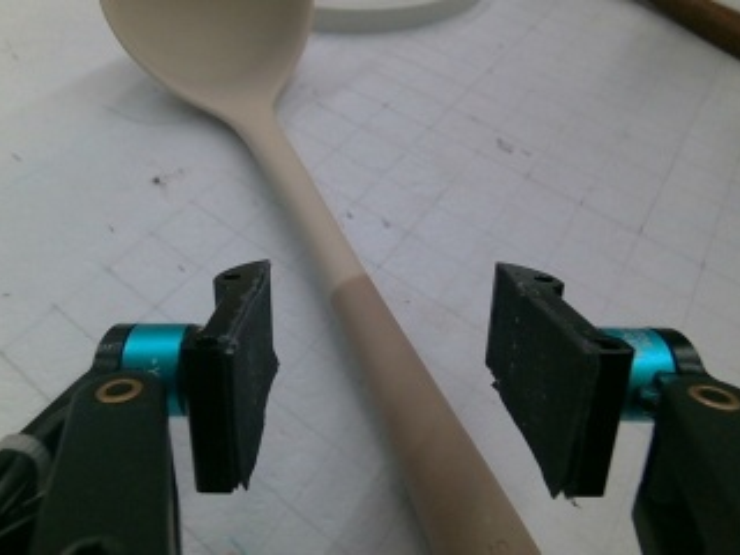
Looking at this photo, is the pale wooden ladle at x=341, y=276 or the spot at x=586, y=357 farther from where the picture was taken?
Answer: pale wooden ladle at x=341, y=276
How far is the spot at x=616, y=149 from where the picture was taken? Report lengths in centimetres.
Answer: 23.3
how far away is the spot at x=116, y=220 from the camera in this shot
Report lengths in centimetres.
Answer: 17.4
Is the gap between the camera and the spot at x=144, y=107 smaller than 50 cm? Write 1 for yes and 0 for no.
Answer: 1
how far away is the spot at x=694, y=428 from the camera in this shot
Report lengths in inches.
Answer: 2.5
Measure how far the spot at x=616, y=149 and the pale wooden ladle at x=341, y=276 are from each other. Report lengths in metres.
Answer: 0.154
